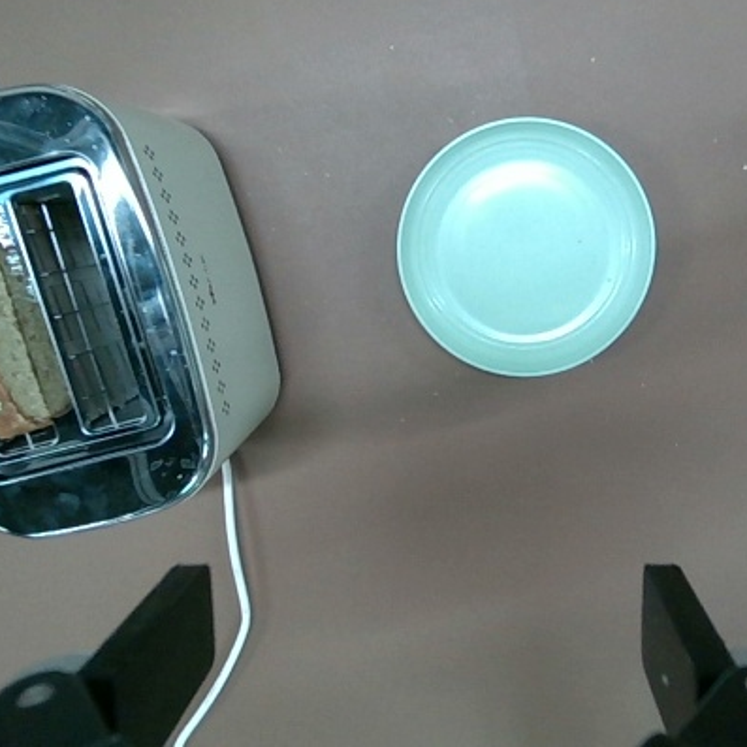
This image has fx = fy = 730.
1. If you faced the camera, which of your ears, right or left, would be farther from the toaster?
left
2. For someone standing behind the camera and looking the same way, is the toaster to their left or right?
left
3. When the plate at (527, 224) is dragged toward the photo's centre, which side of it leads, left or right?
left
